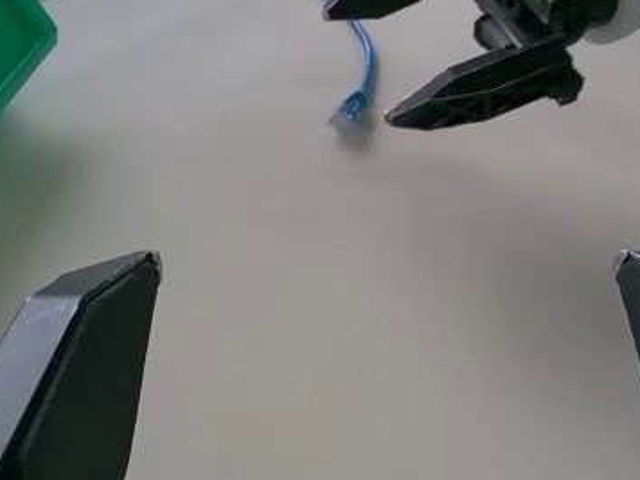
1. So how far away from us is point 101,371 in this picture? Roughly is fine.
Roughly 3 in.
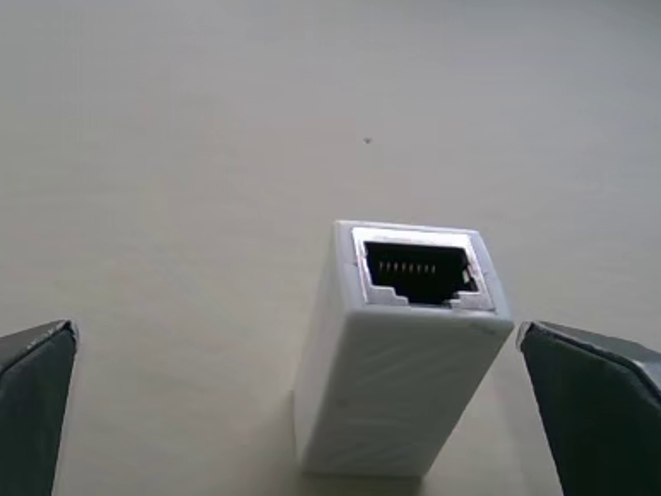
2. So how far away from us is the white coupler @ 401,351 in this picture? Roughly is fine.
Roughly 4 in.
